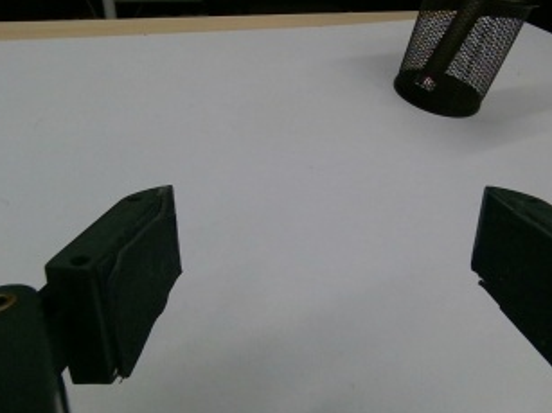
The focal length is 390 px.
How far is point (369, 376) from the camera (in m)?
0.162
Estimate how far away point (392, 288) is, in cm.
19.8
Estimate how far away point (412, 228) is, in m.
0.233
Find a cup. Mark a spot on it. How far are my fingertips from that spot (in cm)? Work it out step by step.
Where the fingertips would meet: at (336, 215), depth ≈ 11.2 cm
Cup: at (459, 54), depth ≈ 31.1 cm
Ahead = object depth - fingertip depth = 31.1 - 11.2 = 19.9 cm
Right of the fingertips ≈ 11.6 cm
Down from the fingertips ≈ -12.5 cm
Straight-line distance = √(ahead² + right² + down²) = √(19.9² + 11.6² + (-12.5)²) = 26.2 cm
